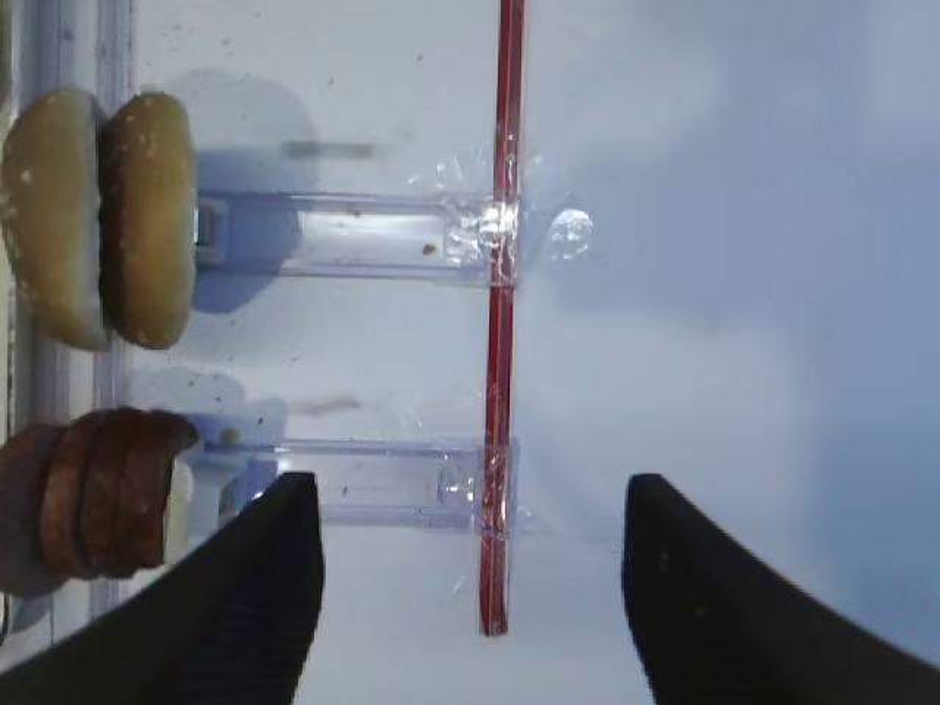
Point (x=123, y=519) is 0.058 m above the table.
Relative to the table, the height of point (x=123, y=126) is 0.074 m.
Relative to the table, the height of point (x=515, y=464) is 0.000 m.
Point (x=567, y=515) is 0.000 m above the table.
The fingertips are 0.192 m off the table.
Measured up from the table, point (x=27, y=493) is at 0.066 m.
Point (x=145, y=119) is 0.075 m above the table.
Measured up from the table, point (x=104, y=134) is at 0.071 m.
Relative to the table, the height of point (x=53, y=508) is 0.065 m.
